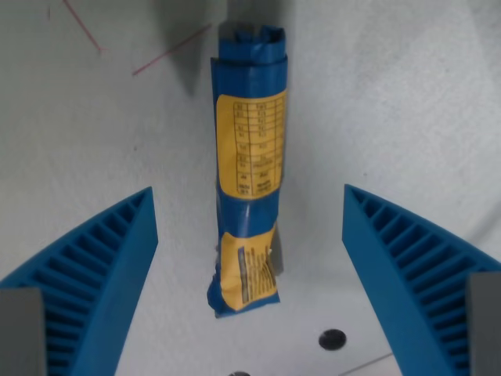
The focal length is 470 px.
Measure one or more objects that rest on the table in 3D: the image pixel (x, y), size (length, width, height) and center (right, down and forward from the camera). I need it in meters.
blue plastic packet: [249, 73], [0.148, 0.035, 0.036], [-0.002, -0.002, 0.242] m

